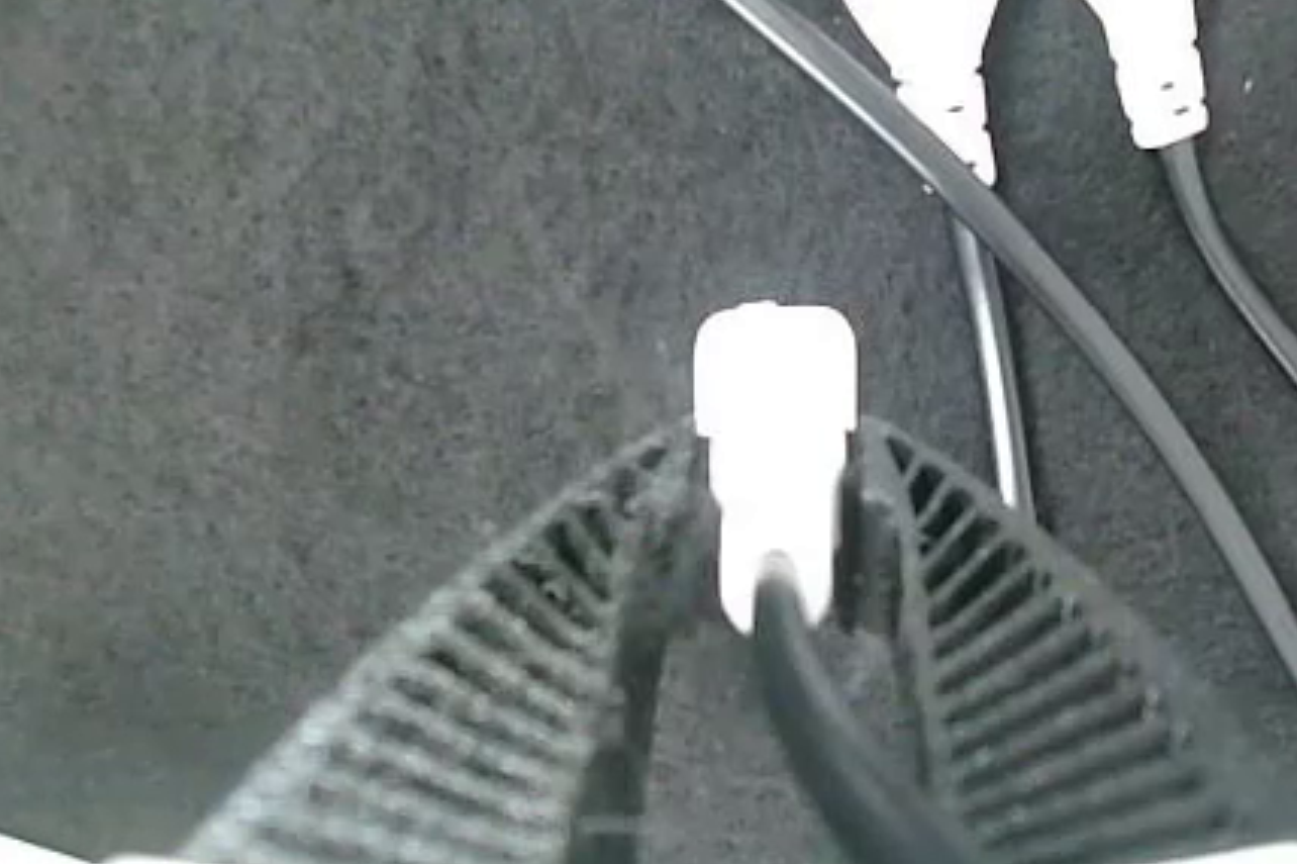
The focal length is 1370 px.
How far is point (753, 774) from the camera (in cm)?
19.0
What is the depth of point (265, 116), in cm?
17.8
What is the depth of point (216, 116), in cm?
17.8
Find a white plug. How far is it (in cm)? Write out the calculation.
Pixel: (780, 432)
Edges: (707, 466), (846, 466)
Size in the image = 846 - 707 = 139 px
Real size ~ 1.3 cm
Distance from the camera = focal length * real size / size in the image = 1370 * 1.3 / 139 = 12.8 cm
